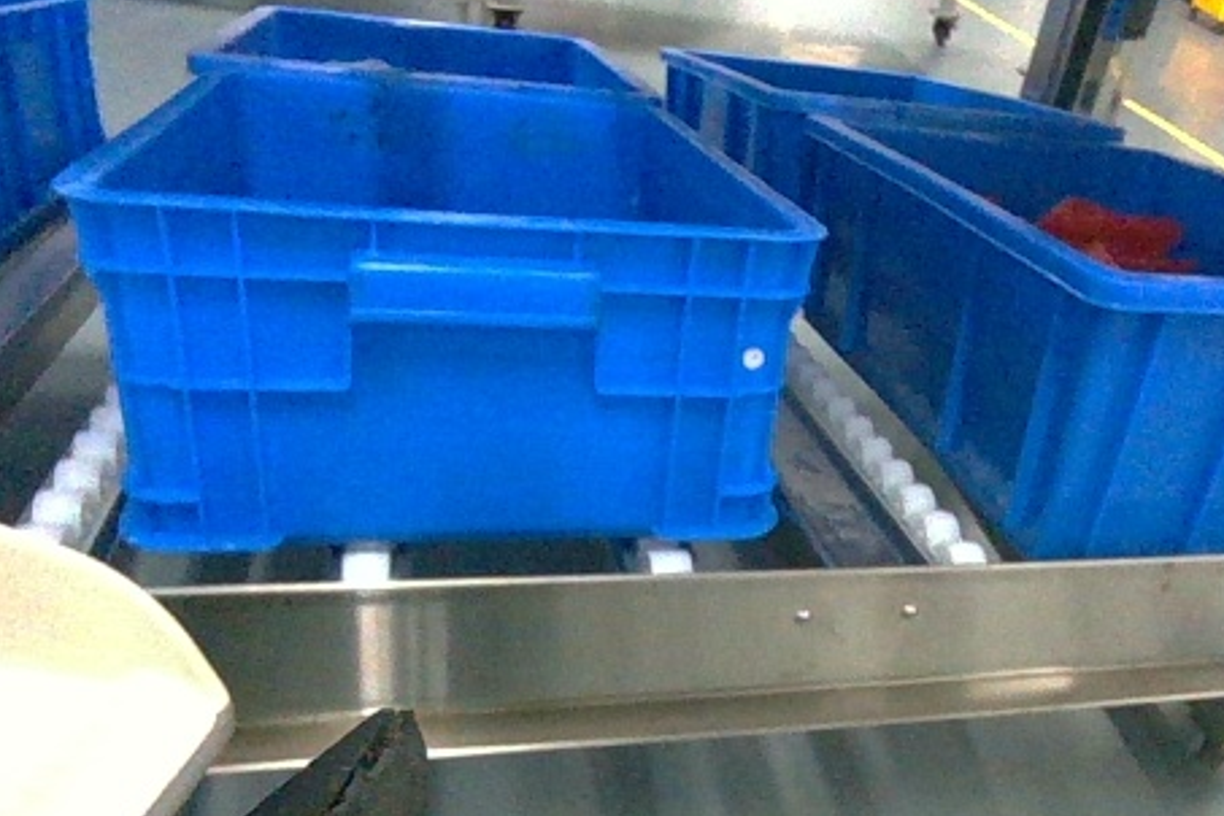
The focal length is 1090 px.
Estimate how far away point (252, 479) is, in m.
0.493
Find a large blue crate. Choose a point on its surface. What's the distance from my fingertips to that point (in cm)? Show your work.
Where the fingertips would meet: at (840, 785), depth ≈ 10.1 cm
Large blue crate: at (474, 309), depth ≈ 45.9 cm
Ahead = object depth - fingertip depth = 45.9 - 10.1 = 35.8 cm
Right of the fingertips ≈ -12.3 cm
Down from the fingertips ≈ -12.1 cm
Distance = √(ahead² + right² + down²) = √(35.8² + (-12.3)² + (-12.1)²) = 39.7 cm
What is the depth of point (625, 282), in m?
0.483
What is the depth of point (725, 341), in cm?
51.5
